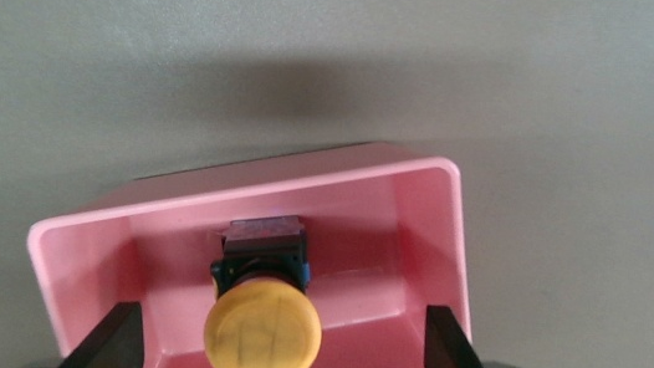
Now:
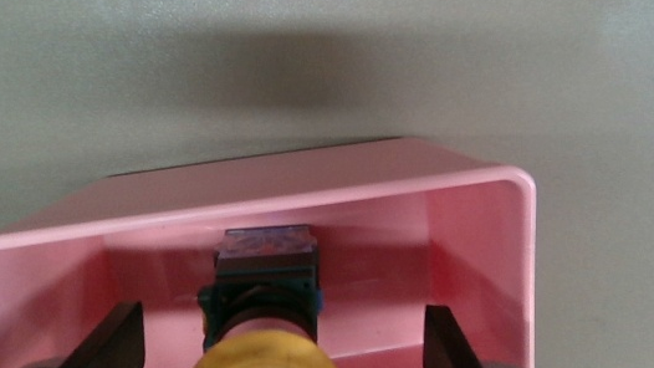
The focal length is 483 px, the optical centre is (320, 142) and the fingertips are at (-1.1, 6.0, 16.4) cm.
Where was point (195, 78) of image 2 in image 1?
[204, 99]
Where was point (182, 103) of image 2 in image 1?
[194, 119]
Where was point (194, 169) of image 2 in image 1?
[204, 171]
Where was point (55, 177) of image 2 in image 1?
[92, 181]
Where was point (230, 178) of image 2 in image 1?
[234, 174]
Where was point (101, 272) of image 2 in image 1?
[130, 253]
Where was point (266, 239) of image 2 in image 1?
[264, 226]
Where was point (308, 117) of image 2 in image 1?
[296, 127]
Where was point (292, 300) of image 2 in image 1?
[284, 267]
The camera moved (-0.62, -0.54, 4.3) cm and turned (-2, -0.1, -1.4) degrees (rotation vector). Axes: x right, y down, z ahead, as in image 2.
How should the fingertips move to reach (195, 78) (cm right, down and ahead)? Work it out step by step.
In image 1: (204, 99)
Lens distortion: small
With the camera's turn undone = (204, 99) rotated by (2, 0.1, 1.4) degrees = (206, 79)
Disparity in x = 206 - 195 = 11 px
Pixels from centre = 206 - 320 = -114 px
Depth = (focal length * move right - pixels from centre * move ahead) / disparity = (483 * (-0.62) - (-114) * 4.3) / 11 = (-299.46 - (-490.2)) / 11 = 190.74 / 11 = 17.3 cm
Right of the camera = (x - centre x) * depth / focal length = (195 - 320) * 17.3 / 483 = -4.5 cm
Down from the camera = (y - centre y) * depth / focal length = (78 - 142) * 17.3 / 483 = -2.3 cm
Offset = (right, down, depth) - fingertips = (-4.5, -2.3, 17.3) - (-1.1, 6.0, 16.4) = (-3.4, -8.3, 0.9) cm
Between the fingers? no
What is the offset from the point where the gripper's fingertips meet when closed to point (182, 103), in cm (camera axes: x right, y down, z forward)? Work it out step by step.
In image 1: (194, 119)
Lens distortion: small, but there's too little parallax to triangulate reliably
Depth by eye ~ 17.4 cm
Right of the camera = (x - centre x) * depth / focal length = (182 - 320) * 17.4 / 483 = -5.0 cm
Down from the camera = (y - centre y) * depth / focal length = (103 - 142) * 17.4 / 483 = -1.4 cm
Offset = (right, down, depth) - fingertips = (-5.0, -1.4, 17.4) - (-1.1, 6.0, 16.4) = (-3.9, -7.4, 1.0) cm
Between the fingers? no
